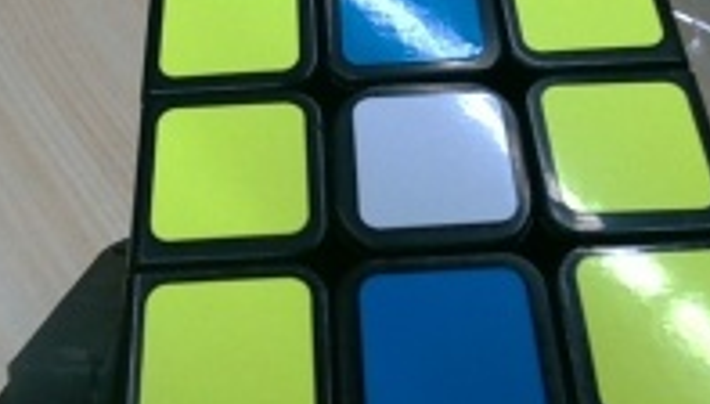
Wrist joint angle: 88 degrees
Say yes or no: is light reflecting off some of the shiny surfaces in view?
Yes, bright reflections show on several of the shiny surfaces.
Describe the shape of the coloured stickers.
Squares with rounded corners
Which would the camera see as farther away: the spot at pixel [73, 12] or the puzzle cube at [427, 200]?
The spot at pixel [73, 12] lies farther out.
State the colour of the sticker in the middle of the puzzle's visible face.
The middle sticker is white with a pale lavender tint.
Is the spot at pixel [232, 12] more in the foreground than the spot at pixel [63, 120]? (Y/N)
Y
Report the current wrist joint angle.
88 degrees
Estimate the real-world distance between the spot at pixel [574, 192] and the puzzle cube at [427, 200].
About 14 millimeters.
